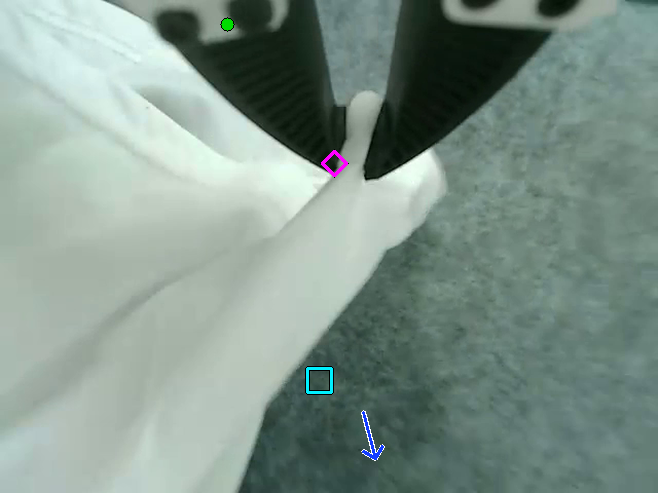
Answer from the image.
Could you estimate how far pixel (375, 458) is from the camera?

0.159 metres

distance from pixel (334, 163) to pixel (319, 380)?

0.079 metres

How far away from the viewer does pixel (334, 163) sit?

0.129 metres

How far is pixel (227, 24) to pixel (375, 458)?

0.141 metres

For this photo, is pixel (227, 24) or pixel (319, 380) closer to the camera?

pixel (227, 24)

